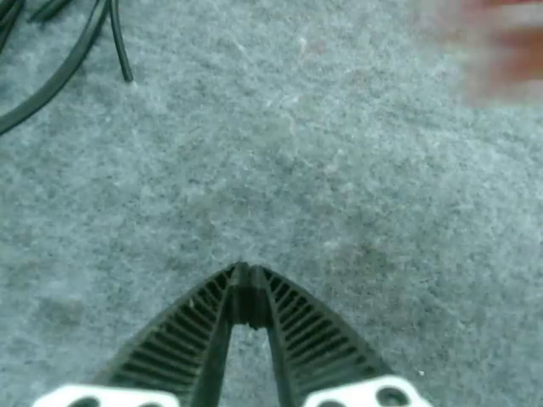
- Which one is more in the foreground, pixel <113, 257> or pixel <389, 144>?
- pixel <113, 257>
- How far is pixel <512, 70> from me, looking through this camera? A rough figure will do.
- 20 cm
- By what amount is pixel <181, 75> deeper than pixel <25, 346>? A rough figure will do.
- 3 cm
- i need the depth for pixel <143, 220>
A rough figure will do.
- 15 cm
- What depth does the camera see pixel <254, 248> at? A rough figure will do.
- 15 cm
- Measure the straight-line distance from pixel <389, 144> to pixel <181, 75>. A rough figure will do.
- 10 cm
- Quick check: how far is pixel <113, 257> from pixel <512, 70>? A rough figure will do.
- 21 cm
